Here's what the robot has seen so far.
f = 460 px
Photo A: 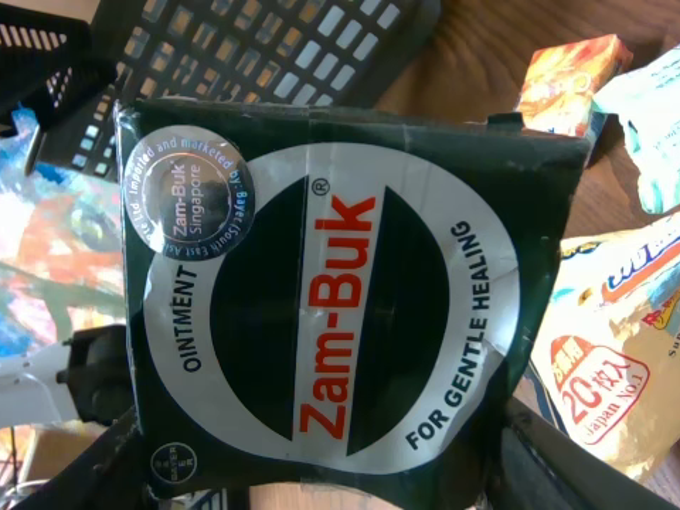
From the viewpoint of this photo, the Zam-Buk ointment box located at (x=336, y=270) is 69 millimeters away.
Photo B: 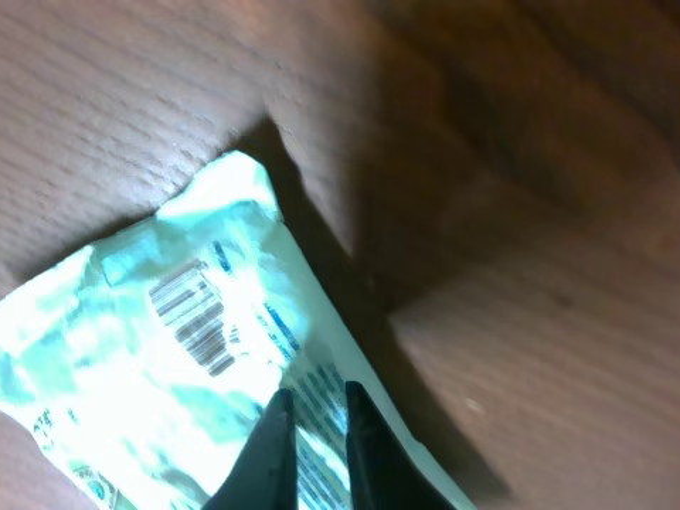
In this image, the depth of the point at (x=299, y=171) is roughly 94 millimeters.
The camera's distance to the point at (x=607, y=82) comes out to 85 millimeters.
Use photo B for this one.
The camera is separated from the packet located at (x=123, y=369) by 91 millimeters.
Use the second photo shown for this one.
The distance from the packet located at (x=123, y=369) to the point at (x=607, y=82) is 106 millimeters.
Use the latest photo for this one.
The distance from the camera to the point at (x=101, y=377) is 91 millimeters.
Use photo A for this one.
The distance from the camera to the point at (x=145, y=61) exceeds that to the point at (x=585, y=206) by 121 millimeters.
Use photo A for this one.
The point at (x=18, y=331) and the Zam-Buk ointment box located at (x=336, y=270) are 1314 millimeters apart.
